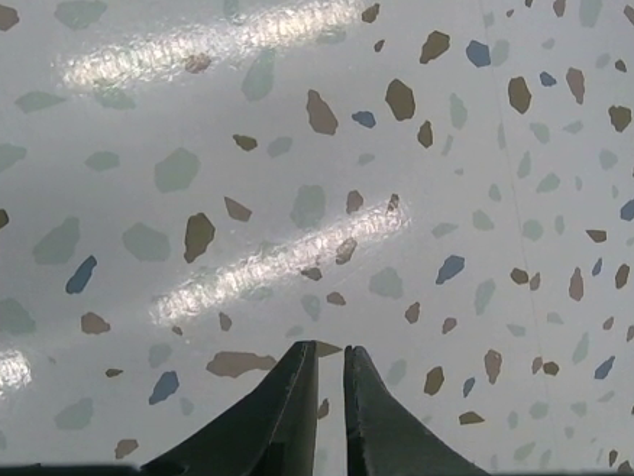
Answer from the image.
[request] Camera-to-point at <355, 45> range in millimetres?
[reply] about 248 mm
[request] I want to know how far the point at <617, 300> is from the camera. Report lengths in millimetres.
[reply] about 339 mm
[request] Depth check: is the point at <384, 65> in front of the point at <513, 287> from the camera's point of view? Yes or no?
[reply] yes
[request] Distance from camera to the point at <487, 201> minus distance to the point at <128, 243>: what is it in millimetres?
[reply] about 63 mm
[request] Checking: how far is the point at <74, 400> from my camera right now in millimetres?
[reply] about 227 mm
